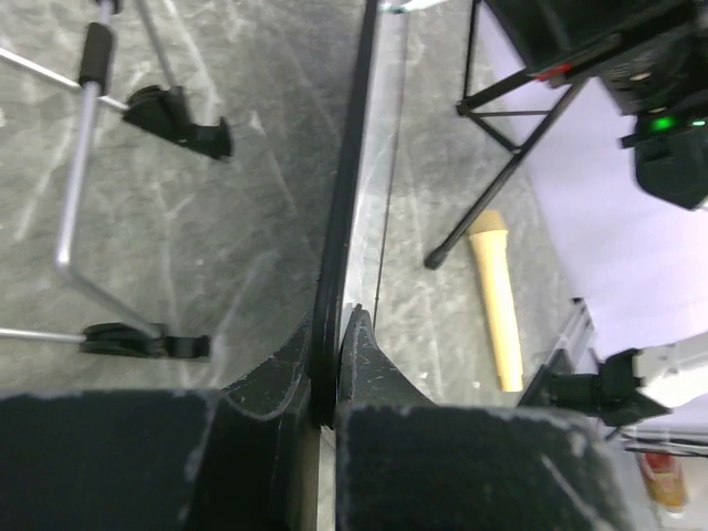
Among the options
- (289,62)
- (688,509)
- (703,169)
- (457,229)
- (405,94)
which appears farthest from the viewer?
(688,509)

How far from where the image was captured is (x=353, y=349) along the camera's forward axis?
4.07 inches

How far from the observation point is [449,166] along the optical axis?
1.944ft

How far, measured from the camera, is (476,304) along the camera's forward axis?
0.56 m

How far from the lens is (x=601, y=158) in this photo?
0.77 meters

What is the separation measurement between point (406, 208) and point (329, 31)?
0.685 feet

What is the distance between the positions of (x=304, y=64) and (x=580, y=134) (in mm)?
584

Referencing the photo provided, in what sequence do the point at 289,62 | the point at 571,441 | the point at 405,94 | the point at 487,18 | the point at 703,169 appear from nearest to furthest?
the point at 571,441 < the point at 703,169 < the point at 289,62 < the point at 405,94 < the point at 487,18

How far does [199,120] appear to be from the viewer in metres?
0.33

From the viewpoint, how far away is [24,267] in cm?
22.8

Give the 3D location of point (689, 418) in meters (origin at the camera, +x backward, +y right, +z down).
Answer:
(-0.826, 0.650, 0.290)

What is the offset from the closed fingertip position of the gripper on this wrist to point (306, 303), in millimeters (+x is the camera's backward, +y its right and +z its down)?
(-212, -32, 12)

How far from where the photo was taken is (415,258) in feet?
1.60

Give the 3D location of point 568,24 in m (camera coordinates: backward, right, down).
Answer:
(-0.246, 0.124, -0.140)

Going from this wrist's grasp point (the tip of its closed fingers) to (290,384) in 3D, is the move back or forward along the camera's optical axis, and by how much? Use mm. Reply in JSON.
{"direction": "back", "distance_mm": 67}

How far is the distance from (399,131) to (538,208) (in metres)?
0.42

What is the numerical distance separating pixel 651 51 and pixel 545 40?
0.211 ft

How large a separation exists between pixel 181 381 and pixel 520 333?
514 millimetres

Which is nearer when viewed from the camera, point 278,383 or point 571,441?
point 571,441

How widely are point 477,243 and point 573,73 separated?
1.006 ft

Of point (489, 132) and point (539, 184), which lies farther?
point (539, 184)

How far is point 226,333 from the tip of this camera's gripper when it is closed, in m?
0.18

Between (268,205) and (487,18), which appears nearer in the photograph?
(268,205)

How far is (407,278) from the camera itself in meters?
0.47

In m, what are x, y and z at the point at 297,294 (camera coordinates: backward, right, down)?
(-0.356, -0.045, 0.022)

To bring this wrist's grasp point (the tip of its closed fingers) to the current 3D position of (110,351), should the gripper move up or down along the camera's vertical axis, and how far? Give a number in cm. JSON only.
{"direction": "down", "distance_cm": 2.8}

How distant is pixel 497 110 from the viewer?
2.538 feet
